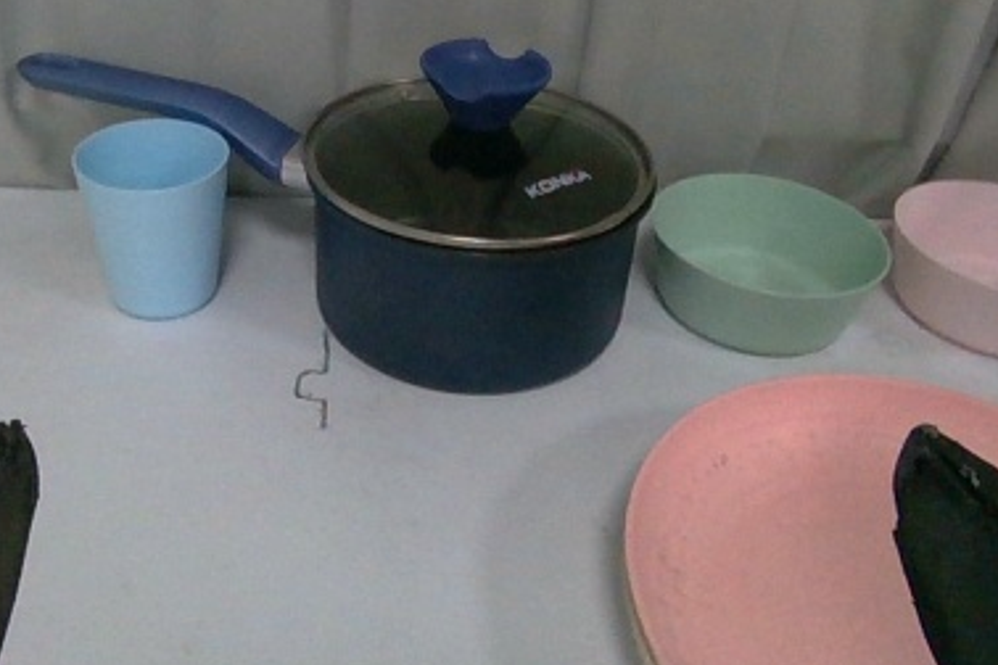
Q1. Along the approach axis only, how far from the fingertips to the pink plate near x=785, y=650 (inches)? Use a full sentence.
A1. The pink plate near x=785, y=650 lies ahead of the gripper tips, along the gripper axis, by 6.5 in.

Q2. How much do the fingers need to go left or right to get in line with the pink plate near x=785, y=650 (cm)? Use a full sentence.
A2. The left/right displacement of the pink plate near x=785, y=650 relative to the tool tip is 14.7 cm right.

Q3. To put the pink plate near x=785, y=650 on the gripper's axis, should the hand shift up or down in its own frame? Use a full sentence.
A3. To aim directly at the pink plate near x=785, y=650, the end effector must shift, in its own frame, down.

